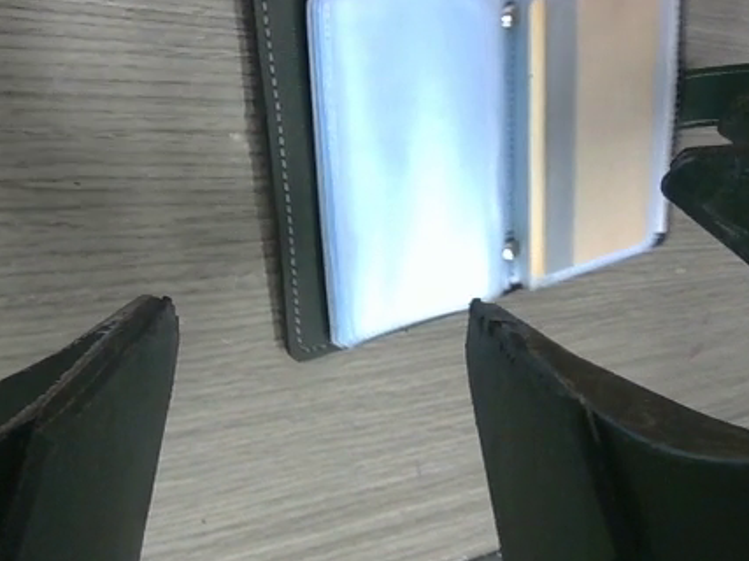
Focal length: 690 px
Along the gripper's axis, how far is the card holder near (470,113) ahead of the jaws? Answer: approx. 71 mm
sideways offset the card holder near (470,113) vs gripper Answer: right by 43 mm
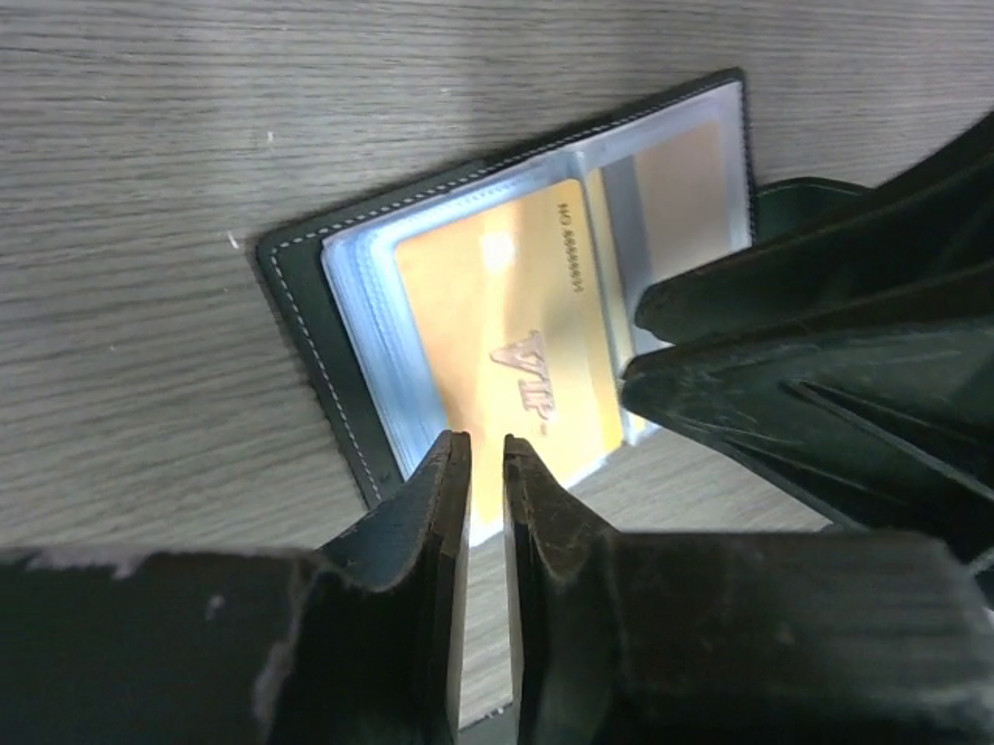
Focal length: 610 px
Along the gripper's axis, how far is the yellow-orange credit card near (502,291) ahead of the jaws? Answer: approx. 36 mm
sideways offset the yellow-orange credit card near (502,291) vs gripper Answer: right by 5 mm
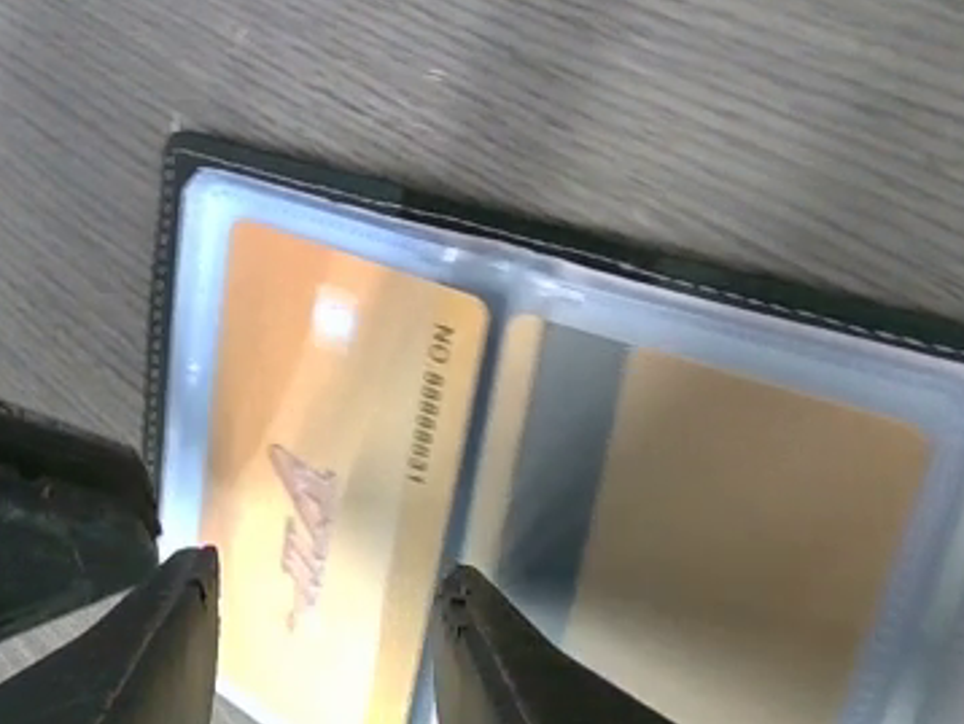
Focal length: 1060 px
Along the gripper's axis, how far is the tan card near (346,353) ahead of the jaws? Answer: approx. 37 mm
sideways offset the tan card near (346,353) vs gripper Answer: right by 3 mm
